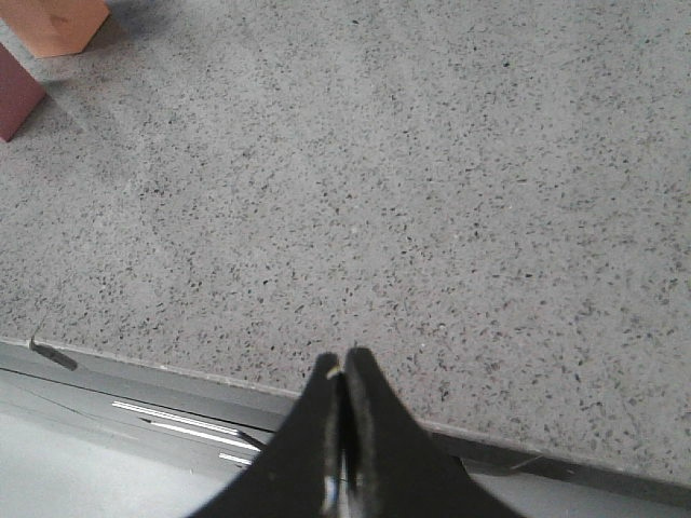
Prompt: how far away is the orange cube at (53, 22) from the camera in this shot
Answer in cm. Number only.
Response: 47.0

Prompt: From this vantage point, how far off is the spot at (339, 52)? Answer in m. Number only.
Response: 0.377

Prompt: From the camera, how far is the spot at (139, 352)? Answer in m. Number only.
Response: 0.281

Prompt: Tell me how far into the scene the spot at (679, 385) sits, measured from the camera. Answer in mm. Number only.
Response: 197

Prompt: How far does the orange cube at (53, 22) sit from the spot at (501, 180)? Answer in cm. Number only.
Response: 42.1

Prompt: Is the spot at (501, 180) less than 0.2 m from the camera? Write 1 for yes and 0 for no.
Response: 0

